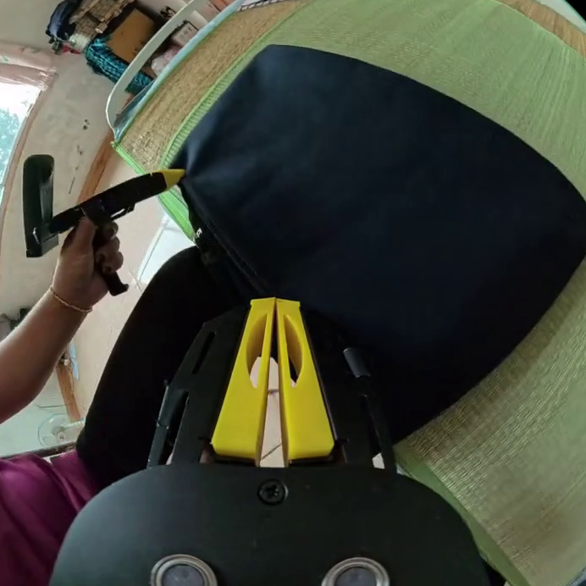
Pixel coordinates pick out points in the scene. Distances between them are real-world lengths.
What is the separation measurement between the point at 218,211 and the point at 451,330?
26.2cm

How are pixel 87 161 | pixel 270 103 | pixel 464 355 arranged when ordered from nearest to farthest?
1. pixel 464 355
2. pixel 270 103
3. pixel 87 161

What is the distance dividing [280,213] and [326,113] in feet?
0.43

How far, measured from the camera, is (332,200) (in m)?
0.22

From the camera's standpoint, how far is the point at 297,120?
0.766 feet

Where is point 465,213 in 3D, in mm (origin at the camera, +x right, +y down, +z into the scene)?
(150, -70, 171)

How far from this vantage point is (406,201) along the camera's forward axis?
0.19 meters

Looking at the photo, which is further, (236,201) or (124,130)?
(124,130)

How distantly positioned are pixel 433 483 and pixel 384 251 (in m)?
0.24

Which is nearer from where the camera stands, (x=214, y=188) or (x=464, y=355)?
(x=464, y=355)

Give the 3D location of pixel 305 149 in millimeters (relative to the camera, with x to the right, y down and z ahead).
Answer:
(15, -152, 228)

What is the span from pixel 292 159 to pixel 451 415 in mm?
301

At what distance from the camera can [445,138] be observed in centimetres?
17.5

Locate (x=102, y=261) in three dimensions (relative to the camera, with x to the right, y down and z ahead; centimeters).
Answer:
(-23.0, -4.3, 23.0)

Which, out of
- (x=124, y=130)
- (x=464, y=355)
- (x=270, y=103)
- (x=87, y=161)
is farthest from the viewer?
(x=87, y=161)

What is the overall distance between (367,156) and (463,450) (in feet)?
0.99

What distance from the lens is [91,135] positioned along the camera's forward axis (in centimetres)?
179.9

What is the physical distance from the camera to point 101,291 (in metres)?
0.24

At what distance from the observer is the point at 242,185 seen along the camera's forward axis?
24.8 cm

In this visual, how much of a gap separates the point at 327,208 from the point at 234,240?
102 mm

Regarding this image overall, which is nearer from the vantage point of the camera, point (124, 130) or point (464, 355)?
point (464, 355)

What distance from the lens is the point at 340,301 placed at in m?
0.21

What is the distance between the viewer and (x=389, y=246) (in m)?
0.20
